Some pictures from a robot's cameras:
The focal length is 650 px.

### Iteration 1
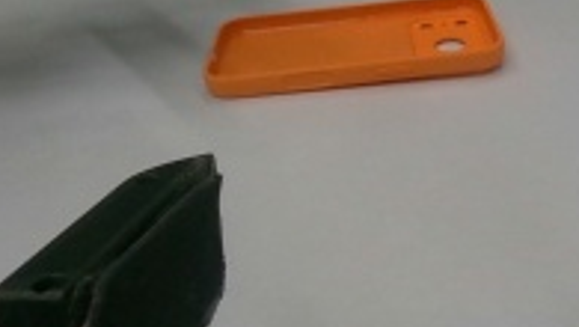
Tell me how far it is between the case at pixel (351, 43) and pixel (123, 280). 30.5 cm or so.

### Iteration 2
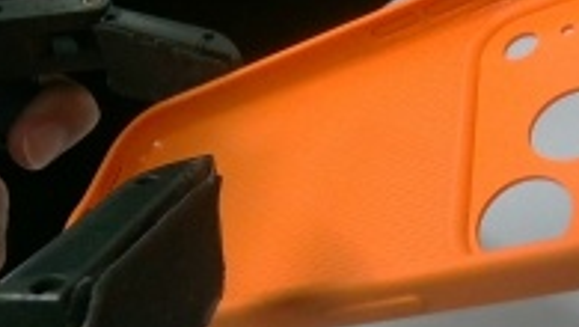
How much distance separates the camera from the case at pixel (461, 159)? The depth is 12.2 cm.
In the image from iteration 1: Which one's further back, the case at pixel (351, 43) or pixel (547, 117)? the case at pixel (351, 43)
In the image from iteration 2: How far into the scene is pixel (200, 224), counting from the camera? That's 8.8 cm.

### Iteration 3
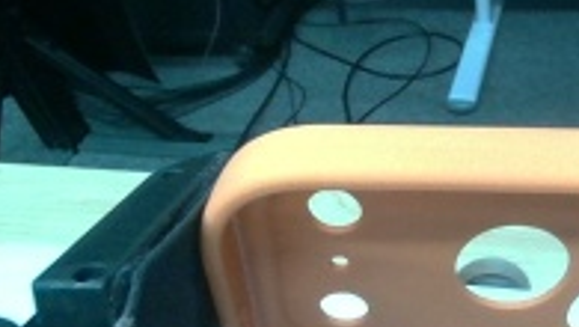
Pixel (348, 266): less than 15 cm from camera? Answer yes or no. Yes.

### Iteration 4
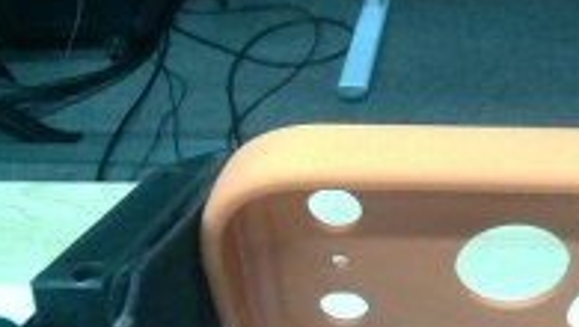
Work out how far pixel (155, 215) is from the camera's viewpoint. Somewhere near 8.0 cm.
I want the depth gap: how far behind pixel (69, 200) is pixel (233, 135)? Something like 99.4 cm.
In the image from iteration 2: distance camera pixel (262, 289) Approximately 14.0 cm.
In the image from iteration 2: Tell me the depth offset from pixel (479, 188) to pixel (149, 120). Around 7.5 cm, I think.
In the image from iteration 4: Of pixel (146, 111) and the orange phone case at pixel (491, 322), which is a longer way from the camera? The more distant is pixel (146, 111).
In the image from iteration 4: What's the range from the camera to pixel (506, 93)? Maybe 139.2 cm.
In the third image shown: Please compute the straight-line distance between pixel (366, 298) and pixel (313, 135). It comes to 2.6 cm.
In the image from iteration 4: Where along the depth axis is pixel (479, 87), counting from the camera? Pixel (479, 87) sits about 142.5 cm away.
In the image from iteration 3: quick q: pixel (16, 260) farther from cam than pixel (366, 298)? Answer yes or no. Yes.
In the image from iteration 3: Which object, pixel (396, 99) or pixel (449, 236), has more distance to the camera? Pixel (396, 99) is deeper.
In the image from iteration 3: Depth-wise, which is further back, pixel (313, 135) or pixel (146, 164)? Pixel (146, 164) is the more distant one.
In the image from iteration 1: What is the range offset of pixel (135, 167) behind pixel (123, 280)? Roughly 22.8 cm.
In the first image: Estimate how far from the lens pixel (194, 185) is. Roughly 8.8 cm.
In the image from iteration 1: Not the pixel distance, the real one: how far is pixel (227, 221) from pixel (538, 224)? Best guess: 11.9 cm.
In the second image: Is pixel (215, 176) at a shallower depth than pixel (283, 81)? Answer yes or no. Yes.
